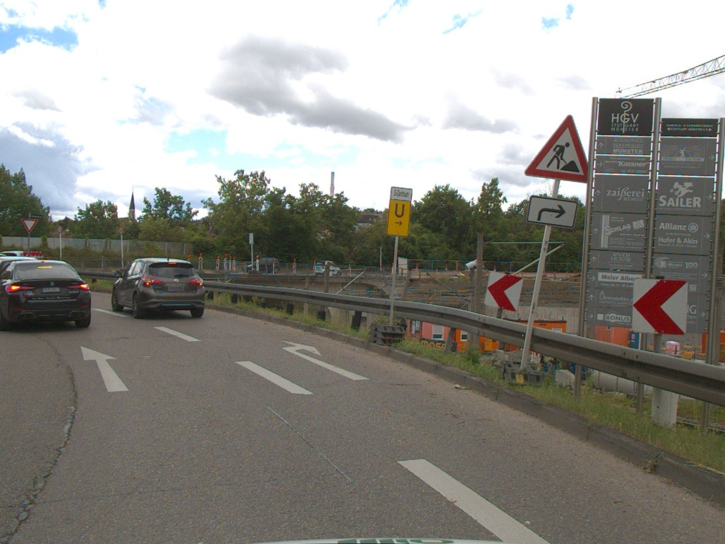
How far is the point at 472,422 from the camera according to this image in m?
7.14

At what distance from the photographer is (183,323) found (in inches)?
708

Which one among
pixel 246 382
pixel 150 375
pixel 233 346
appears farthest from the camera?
pixel 233 346

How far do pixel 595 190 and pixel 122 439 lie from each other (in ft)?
18.8

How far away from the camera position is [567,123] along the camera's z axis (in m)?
8.62

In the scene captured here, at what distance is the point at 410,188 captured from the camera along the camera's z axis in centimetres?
1343

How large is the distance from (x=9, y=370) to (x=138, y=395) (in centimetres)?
306

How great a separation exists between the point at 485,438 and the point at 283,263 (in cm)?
7045

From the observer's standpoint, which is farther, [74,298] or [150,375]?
[74,298]

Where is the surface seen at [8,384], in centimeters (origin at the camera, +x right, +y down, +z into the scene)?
(-446, 135, 920)

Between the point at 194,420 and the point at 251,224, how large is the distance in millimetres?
73156

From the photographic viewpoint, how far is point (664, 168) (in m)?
8.36

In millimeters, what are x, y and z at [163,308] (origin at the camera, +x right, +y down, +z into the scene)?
(-4951, 860, 18196)

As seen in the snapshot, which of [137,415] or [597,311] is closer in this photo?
[137,415]

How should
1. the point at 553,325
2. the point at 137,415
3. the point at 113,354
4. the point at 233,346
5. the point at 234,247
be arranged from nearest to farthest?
the point at 137,415
the point at 113,354
the point at 233,346
the point at 553,325
the point at 234,247

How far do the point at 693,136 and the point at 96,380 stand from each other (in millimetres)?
7825

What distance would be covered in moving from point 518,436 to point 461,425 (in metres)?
0.66

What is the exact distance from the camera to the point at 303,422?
7.08 m

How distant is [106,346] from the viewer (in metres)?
13.2

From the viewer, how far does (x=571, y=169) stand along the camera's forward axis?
8.76 meters

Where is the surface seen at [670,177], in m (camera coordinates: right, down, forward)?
(3.50, -1.02, 8.33)

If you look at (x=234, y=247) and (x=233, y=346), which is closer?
(x=233, y=346)

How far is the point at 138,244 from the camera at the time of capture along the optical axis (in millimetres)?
72122
